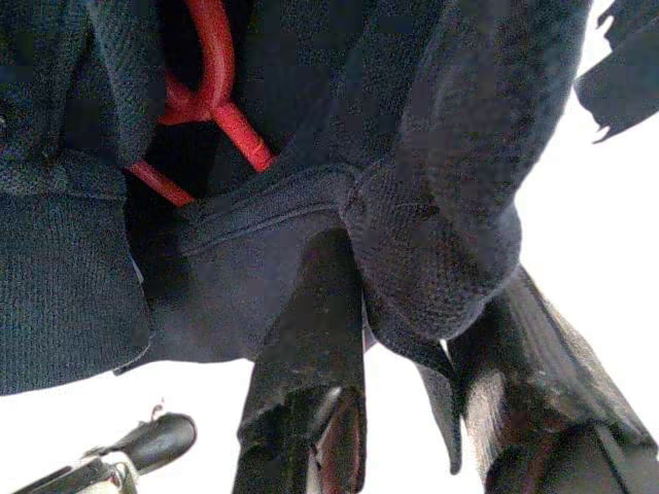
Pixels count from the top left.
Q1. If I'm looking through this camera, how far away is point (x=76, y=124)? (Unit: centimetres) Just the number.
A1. 9.6

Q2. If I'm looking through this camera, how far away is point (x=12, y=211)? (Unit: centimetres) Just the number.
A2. 9.5

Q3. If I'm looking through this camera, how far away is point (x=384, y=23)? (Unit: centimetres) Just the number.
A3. 8.5

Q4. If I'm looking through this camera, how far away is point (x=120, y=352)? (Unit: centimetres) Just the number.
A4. 11.4

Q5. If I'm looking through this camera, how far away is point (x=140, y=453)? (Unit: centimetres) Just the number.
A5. 61.3

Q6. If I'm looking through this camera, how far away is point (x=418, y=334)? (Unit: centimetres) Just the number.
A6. 6.8

